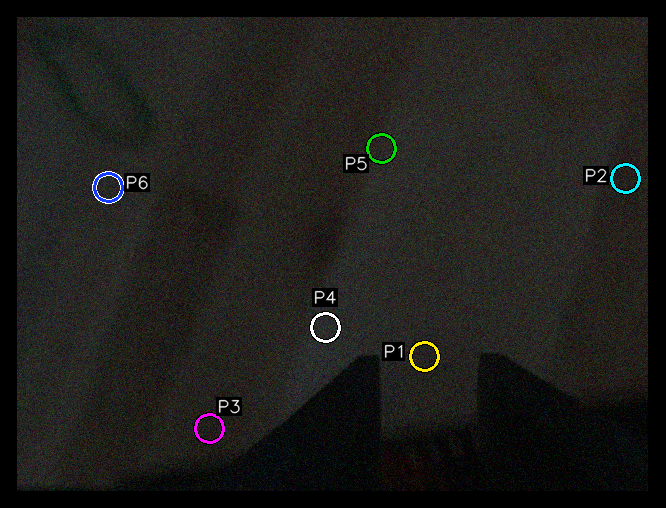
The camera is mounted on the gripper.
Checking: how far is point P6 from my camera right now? 25.9 cm
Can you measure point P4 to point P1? 3.9 cm
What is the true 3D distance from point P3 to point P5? 12.7 cm
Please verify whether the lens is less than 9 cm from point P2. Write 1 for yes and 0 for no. 0
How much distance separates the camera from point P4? 22.3 cm
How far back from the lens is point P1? 21.2 cm
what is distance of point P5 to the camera 23.6 cm
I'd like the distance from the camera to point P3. 22.3 cm
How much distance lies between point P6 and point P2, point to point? 21.0 cm
